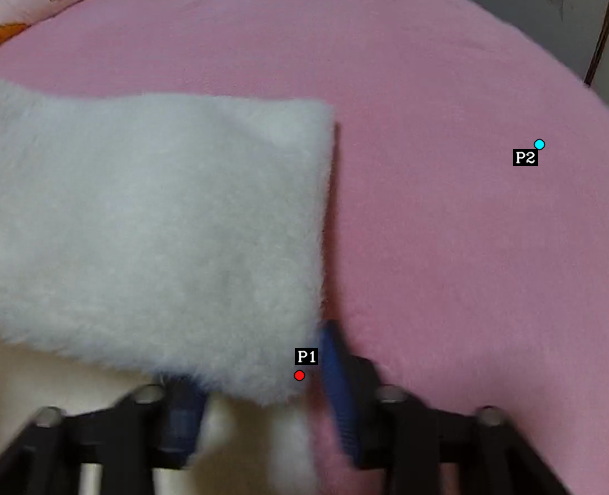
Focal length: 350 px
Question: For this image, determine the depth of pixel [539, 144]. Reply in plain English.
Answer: I'd estimate 19.4 cm.

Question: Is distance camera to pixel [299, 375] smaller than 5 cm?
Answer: Nope

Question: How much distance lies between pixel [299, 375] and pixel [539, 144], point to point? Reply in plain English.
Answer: Best guess: 22.0 cm.

